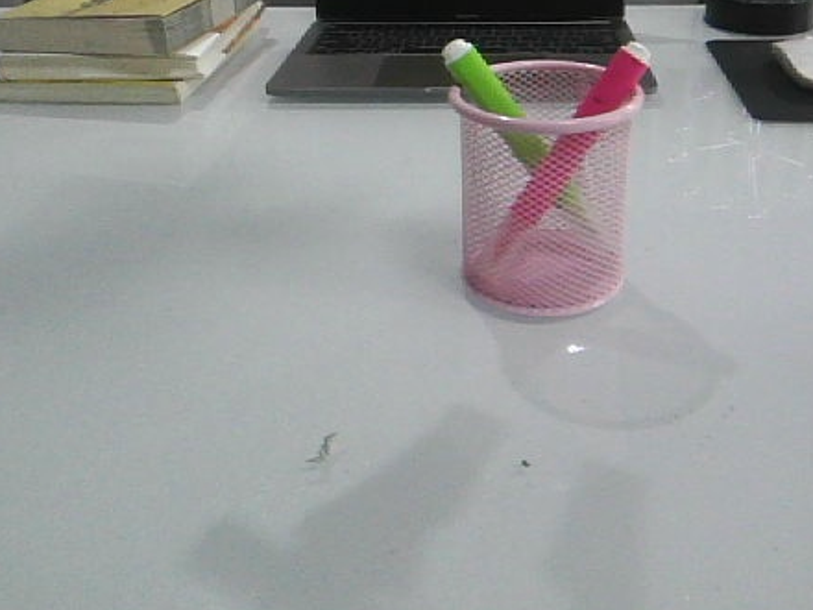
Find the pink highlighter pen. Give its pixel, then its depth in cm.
(605, 93), 41.4 cm
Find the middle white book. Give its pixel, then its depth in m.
(23, 67), 0.697 m
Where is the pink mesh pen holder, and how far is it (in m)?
(547, 206), 0.401 m
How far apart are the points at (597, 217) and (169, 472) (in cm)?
20.4
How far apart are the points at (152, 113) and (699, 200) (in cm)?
41.6
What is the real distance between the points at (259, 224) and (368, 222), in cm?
6.2
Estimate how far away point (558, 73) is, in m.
0.458
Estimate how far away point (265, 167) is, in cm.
59.3
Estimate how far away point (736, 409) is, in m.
0.367
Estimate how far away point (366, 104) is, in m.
0.695
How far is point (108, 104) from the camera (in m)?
0.695
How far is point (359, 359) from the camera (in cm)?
40.1
